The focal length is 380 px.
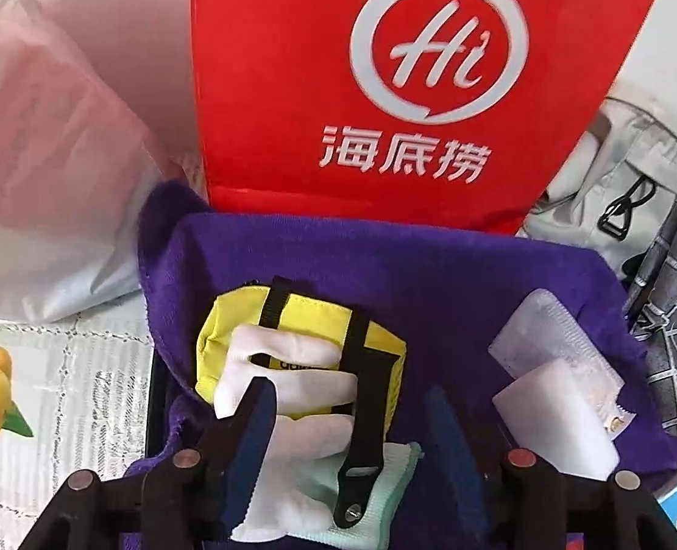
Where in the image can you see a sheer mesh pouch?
(549, 337)

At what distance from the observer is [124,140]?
16.9 cm

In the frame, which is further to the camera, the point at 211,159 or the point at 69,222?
the point at 211,159

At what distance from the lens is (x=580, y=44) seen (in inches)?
5.33

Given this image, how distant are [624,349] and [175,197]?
0.338 m

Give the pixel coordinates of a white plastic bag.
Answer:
[24, 111]

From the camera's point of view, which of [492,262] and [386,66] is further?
[492,262]

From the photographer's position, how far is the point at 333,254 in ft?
0.767

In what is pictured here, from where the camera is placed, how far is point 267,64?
0.149 m

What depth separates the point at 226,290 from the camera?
8.77 inches

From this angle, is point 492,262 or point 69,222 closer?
point 69,222

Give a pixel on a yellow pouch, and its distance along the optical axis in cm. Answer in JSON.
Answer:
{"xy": [311, 322], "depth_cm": 20.0}

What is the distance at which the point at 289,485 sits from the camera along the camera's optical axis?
0.138 metres

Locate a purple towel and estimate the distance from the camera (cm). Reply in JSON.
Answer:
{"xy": [420, 294], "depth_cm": 24.8}

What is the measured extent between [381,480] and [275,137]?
18.2 centimetres

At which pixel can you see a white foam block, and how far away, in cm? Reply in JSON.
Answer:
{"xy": [554, 426], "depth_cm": 16.9}

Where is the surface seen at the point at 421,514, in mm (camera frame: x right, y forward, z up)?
(45, 170, -131)

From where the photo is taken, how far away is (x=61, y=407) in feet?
0.552

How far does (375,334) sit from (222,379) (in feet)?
0.283

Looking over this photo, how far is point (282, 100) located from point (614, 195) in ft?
0.870

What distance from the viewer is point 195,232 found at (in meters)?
0.214

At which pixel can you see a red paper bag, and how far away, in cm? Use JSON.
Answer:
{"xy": [409, 50], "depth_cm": 14.5}

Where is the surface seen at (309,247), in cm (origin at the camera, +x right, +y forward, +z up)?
(-1.8, 22.9, 1.7)
